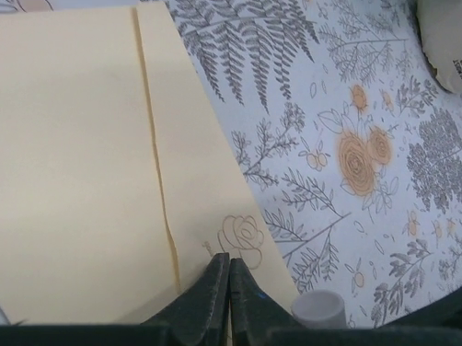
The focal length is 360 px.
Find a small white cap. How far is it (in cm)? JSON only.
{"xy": [319, 309], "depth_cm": 13.2}
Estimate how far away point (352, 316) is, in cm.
20.7
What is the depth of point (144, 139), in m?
0.143
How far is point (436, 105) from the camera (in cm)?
36.0
